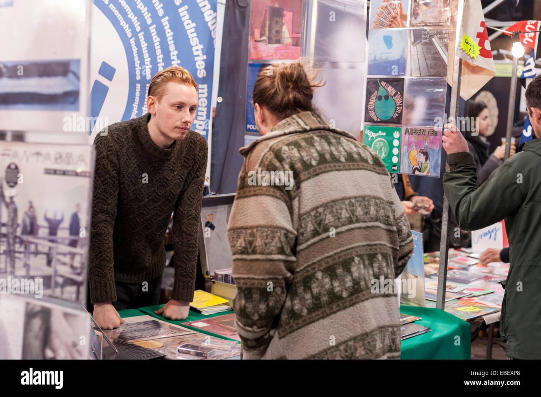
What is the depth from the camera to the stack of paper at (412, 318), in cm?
241.4
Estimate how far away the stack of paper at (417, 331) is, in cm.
225.6
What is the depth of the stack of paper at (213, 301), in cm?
255.7
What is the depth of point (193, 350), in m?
1.878
